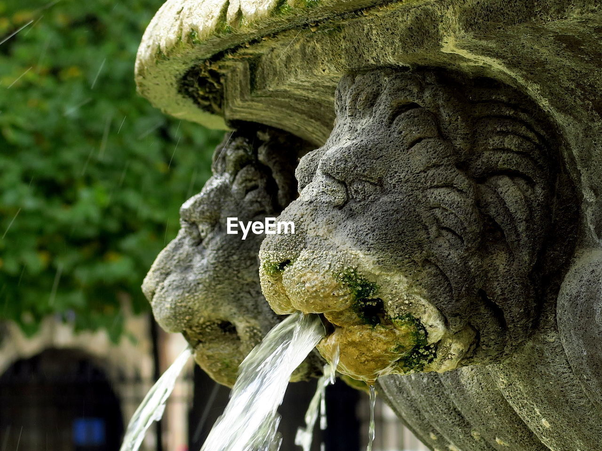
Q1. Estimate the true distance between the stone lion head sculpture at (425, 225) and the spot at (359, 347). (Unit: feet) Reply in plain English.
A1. The distance from the stone lion head sculpture at (425, 225) to the spot at (359, 347) is 0.6 feet.

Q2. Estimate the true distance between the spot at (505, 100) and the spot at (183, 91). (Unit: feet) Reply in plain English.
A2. The distance from the spot at (505, 100) to the spot at (183, 91) is 2.0 feet.

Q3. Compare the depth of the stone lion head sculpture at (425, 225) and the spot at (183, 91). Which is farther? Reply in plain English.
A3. Seen from the camera, of the stone lion head sculpture at (425, 225) and the spot at (183, 91) the further one is the spot at (183, 91).

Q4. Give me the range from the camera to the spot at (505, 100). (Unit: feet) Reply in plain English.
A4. The depth of the spot at (505, 100) is 4.9 feet.

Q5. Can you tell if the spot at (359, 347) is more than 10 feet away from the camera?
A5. Nope.

